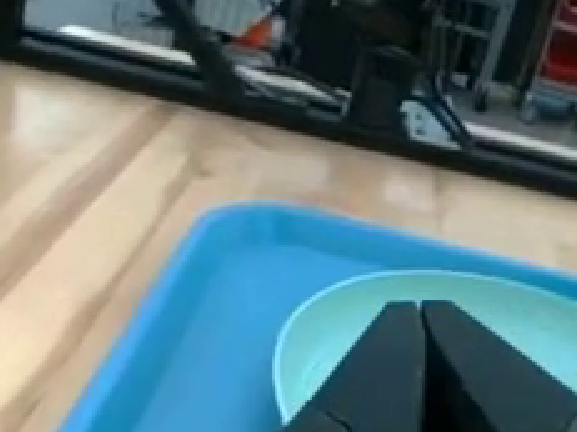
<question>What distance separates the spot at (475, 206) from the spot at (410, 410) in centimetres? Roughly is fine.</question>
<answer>About 61 centimeters.</answer>
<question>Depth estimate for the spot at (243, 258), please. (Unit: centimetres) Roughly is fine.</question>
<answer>About 49 centimeters.</answer>
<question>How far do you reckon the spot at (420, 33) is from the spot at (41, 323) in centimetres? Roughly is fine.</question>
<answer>About 43 centimeters.</answer>
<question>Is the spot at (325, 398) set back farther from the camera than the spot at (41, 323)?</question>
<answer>No.</answer>
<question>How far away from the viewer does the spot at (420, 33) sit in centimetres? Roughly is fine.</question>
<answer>About 69 centimeters.</answer>
